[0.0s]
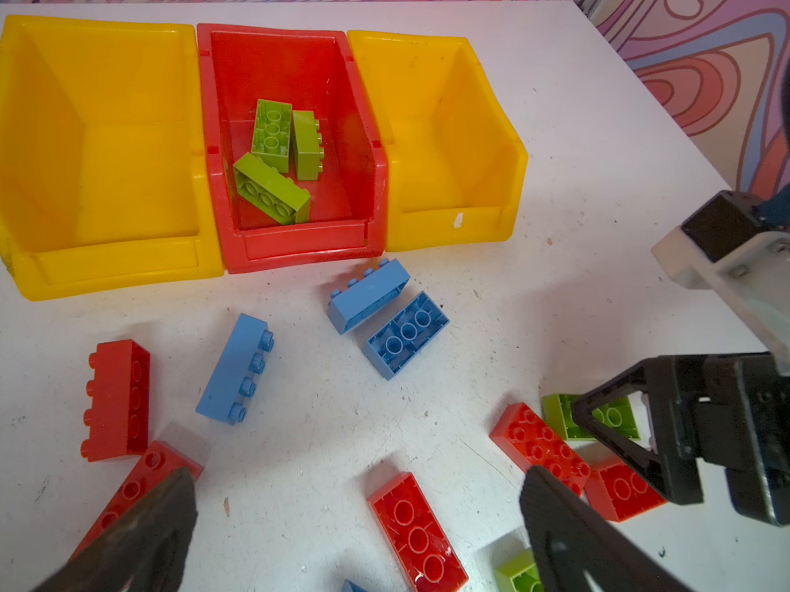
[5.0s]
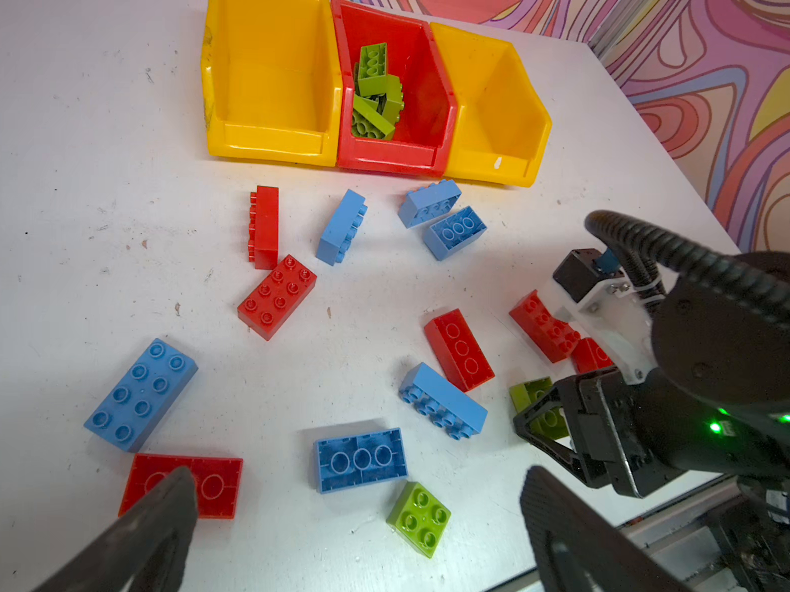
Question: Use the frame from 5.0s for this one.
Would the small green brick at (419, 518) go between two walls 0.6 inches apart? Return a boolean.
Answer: False

